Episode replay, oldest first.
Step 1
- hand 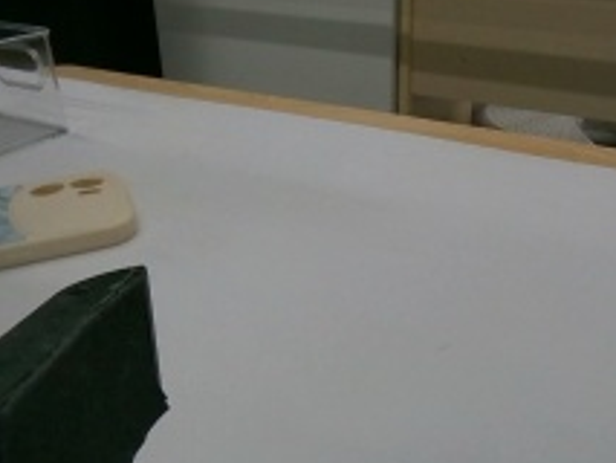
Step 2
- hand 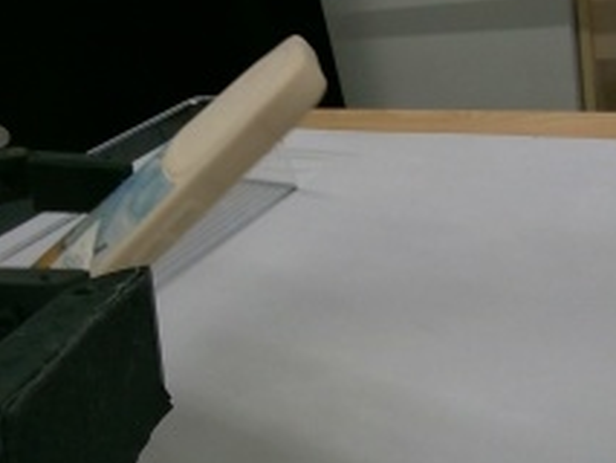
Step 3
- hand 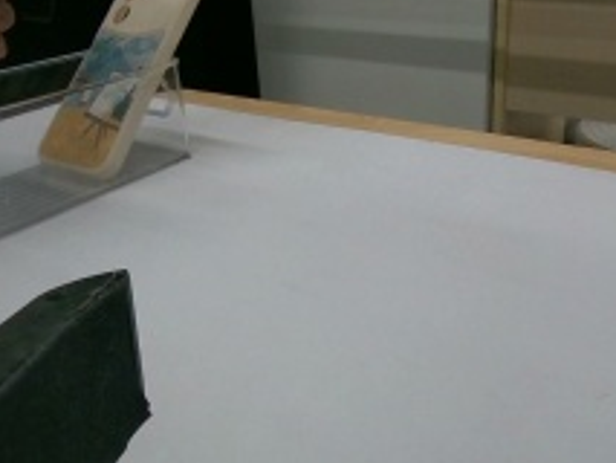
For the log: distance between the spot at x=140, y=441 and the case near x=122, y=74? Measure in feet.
1.0
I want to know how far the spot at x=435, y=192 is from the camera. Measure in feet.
1.3
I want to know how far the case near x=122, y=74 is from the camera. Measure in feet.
1.5
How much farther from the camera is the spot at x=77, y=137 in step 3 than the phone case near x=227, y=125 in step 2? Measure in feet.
0.9
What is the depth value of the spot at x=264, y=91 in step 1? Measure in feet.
5.8
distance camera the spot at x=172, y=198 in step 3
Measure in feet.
1.4
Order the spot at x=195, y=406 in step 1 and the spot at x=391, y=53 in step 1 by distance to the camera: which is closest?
spot at x=195, y=406 in step 1
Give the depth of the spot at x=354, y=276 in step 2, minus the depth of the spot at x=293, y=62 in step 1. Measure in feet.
-4.3
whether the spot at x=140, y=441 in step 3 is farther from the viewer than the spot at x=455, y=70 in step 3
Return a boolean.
false
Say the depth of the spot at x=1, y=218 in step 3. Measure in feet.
1.4
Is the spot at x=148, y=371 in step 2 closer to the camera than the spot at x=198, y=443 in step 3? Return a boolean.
true
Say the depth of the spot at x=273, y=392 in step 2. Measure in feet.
1.0
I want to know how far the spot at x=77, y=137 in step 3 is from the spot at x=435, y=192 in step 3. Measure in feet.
0.8
